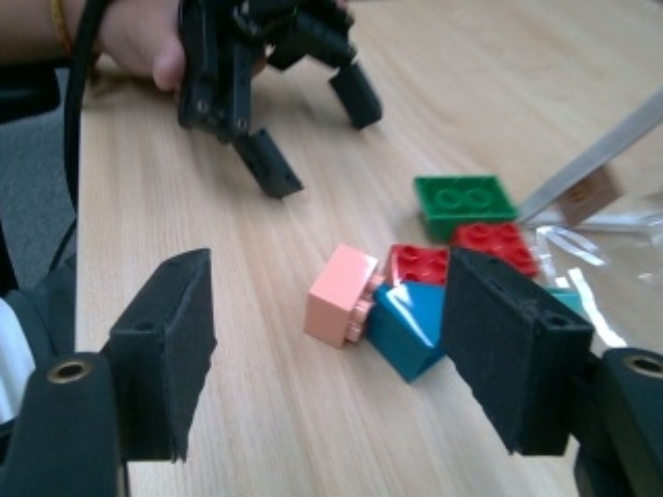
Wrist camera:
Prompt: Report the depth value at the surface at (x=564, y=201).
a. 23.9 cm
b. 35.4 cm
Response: a. 23.9 cm

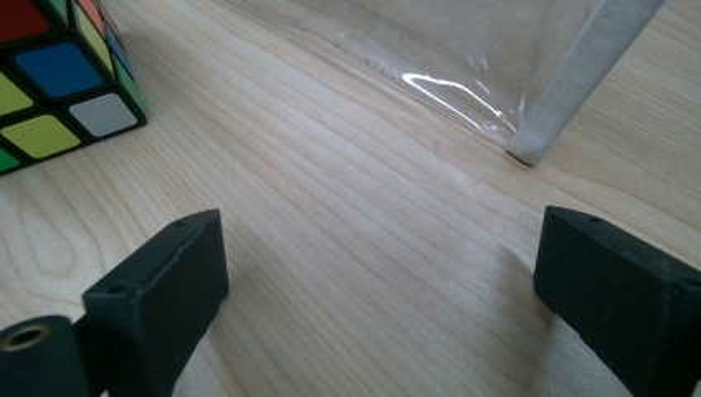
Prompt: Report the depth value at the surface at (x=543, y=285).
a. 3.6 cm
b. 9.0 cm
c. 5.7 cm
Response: b. 9.0 cm

